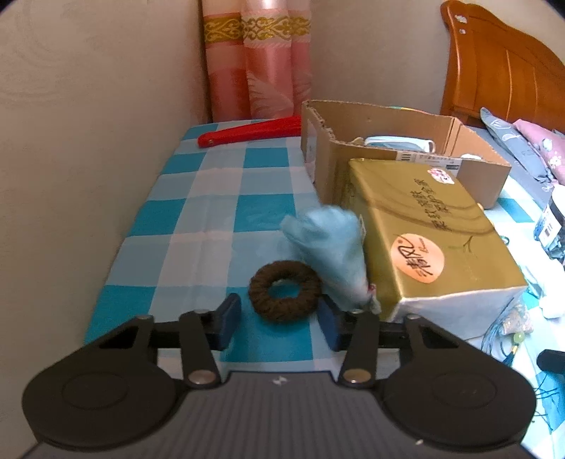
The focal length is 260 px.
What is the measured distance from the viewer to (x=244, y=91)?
51.0 centimetres

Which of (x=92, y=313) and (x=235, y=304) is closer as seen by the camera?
(x=235, y=304)

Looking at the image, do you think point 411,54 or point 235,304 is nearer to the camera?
point 235,304

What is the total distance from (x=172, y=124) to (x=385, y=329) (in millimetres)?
380

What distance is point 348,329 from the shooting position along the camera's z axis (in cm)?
9.8

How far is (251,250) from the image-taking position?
0.21 metres

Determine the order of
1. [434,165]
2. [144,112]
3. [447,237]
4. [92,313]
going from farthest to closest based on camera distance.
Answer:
[144,112], [434,165], [92,313], [447,237]

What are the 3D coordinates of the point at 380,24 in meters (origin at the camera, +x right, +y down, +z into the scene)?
(0.414, -0.873, 0.749)

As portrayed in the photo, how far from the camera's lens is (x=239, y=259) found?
202 mm

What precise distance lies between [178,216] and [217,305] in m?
0.11

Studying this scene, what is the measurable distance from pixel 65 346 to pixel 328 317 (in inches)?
6.78

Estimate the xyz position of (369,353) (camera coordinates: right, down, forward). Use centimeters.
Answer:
(2.7, 3.4, 6.9)

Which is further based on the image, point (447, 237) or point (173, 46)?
point (173, 46)

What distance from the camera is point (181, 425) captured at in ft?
0.14

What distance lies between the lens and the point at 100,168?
0.592 feet

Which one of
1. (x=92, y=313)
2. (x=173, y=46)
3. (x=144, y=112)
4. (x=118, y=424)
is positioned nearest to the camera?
(x=118, y=424)

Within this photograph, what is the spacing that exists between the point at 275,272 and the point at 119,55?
0.25m

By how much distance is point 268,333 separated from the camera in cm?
15.6

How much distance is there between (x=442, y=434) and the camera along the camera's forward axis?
0.116 ft

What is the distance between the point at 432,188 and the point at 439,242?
59mm

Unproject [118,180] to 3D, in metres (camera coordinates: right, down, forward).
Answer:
(-0.152, -0.054, 0.212)

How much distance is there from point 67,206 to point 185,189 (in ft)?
0.48

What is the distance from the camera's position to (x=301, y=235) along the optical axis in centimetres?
13.3
